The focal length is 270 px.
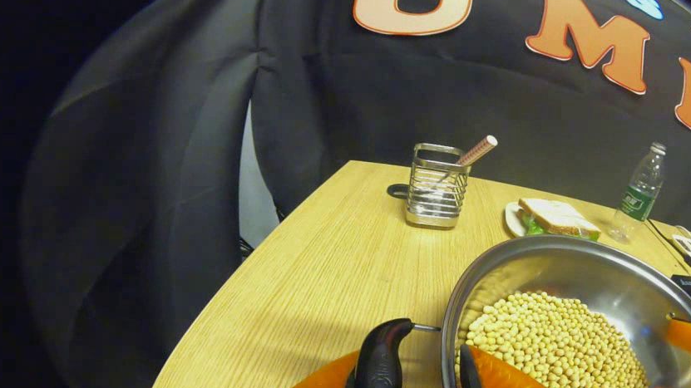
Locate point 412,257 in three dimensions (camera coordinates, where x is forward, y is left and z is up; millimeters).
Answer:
(270, -71, -77)

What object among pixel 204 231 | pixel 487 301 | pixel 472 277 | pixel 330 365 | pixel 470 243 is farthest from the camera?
pixel 204 231

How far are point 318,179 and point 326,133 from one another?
14.7cm

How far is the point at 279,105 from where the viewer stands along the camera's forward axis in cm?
62.3

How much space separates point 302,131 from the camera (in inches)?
26.56

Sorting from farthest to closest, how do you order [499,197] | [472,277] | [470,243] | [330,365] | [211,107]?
[211,107], [499,197], [470,243], [472,277], [330,365]

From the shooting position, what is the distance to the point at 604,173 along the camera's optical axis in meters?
0.420

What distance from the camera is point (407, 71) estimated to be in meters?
0.515

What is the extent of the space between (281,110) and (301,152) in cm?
13.8

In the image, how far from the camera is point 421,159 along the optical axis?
0.320 metres

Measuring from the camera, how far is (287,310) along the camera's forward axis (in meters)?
0.202

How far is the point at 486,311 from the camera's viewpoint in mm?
170

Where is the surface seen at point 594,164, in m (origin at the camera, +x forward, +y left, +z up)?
(0.427, -0.576, 0.118)

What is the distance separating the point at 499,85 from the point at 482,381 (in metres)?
0.583

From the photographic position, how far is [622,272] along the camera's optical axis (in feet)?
0.457

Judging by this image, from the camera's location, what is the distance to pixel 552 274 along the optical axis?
0.589 feet

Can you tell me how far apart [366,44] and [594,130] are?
1.867 feet

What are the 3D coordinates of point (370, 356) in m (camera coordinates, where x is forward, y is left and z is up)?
(0.099, -0.007, -0.082)

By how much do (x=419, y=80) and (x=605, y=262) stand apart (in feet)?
1.683

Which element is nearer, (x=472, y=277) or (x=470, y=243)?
(x=472, y=277)

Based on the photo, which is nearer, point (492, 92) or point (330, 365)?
point (330, 365)

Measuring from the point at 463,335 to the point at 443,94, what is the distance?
524 mm
